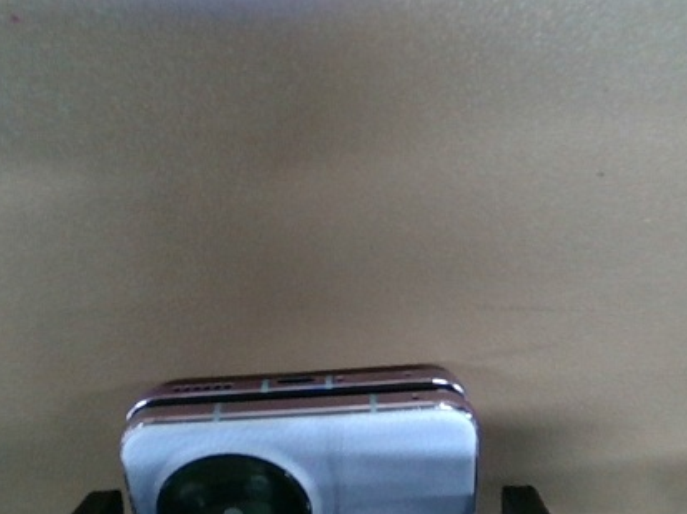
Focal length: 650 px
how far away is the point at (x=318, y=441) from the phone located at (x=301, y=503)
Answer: 1.6 centimetres.
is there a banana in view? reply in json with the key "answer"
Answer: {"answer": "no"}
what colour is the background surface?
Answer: it's a brownish tan.
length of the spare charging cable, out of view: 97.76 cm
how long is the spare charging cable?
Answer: the spare charging cable is 97.76 cm long.
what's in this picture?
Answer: a folded-looking phone with a big round camera bump sits at the bottom of the view against a plain tan surface, with a dark gripper tip on either side.
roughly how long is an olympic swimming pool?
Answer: 50 metres
